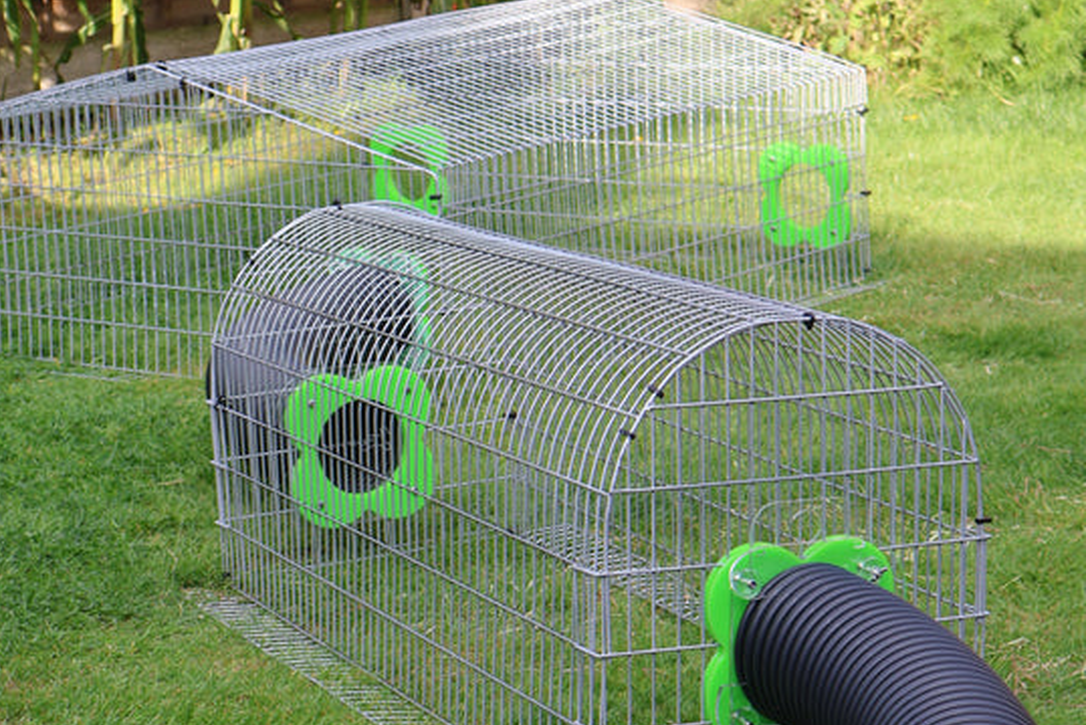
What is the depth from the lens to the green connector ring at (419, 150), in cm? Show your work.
Opposite edges: (426, 125), (426, 213)
Real size across the view ≈ 22.4 cm
Size in the image = 213 − 125 = 88 px
Focal length ≈ 1850 px
Depth = focal length × real size / size in the image = 1850 × 22.4 / 88 = 470.9 cm
